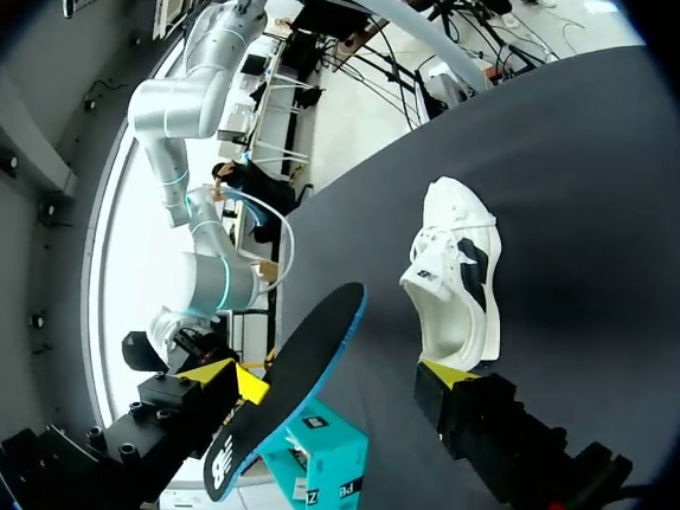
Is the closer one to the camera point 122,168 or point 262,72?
point 122,168

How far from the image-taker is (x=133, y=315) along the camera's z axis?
2.306 meters

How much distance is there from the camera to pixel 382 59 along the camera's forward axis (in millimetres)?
1833

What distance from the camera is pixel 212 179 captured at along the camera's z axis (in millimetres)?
3055

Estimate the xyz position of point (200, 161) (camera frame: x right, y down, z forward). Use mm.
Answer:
(-1941, -1360, 2973)

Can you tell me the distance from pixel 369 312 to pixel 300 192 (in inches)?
111.31

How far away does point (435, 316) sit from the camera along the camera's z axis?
12.04 inches

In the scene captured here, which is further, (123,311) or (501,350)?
(123,311)

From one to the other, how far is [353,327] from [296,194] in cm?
322.4

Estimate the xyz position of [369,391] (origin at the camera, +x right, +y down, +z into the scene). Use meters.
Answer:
(0.068, 0.302, 0.497)

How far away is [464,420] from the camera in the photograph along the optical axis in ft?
0.184

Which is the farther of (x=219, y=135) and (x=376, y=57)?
(x=219, y=135)

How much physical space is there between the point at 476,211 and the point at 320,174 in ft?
8.389

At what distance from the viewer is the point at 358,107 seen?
7.185ft

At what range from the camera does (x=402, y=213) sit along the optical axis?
1.626ft

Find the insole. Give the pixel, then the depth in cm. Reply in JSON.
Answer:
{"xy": [288, 383], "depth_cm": 17.5}

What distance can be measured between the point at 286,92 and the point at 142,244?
345.9cm

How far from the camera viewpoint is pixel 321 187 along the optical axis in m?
2.628
